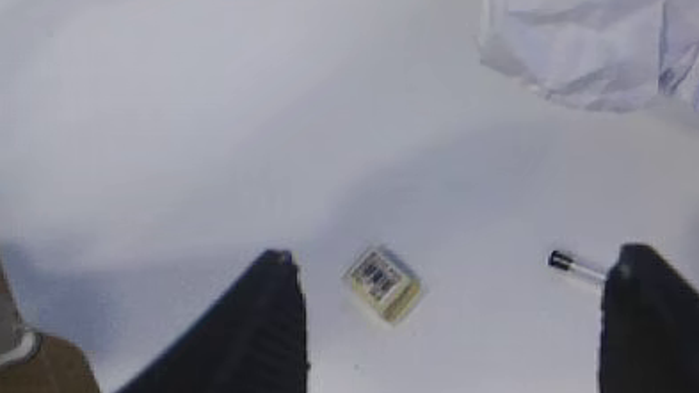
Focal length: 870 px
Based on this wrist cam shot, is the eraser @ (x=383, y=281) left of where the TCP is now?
yes
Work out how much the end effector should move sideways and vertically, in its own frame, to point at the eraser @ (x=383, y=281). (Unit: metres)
You'd move 0.027m to the left and 0.192m down.
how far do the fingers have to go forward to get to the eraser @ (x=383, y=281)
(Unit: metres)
Around 0.255m to go.
